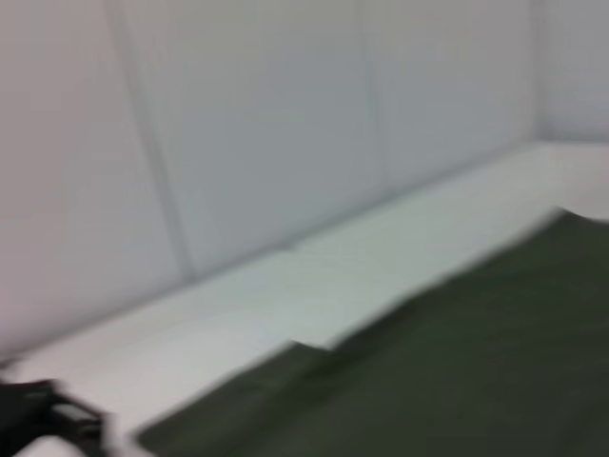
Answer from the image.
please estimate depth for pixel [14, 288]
73.5 cm
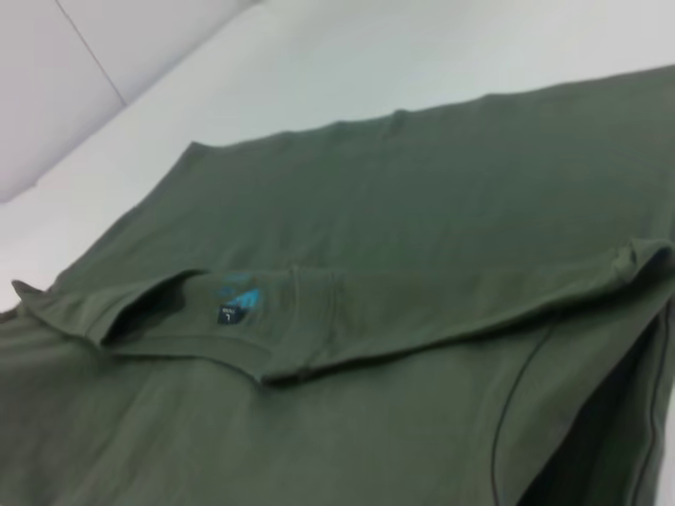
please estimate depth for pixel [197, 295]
46.9 cm
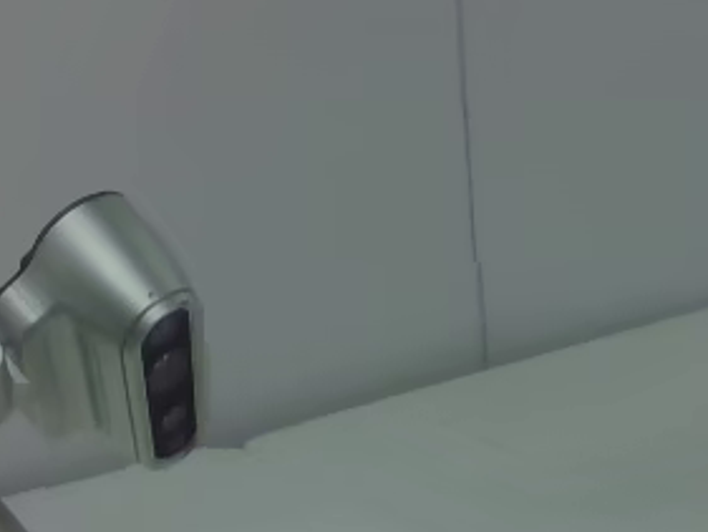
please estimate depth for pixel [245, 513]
84.4 cm
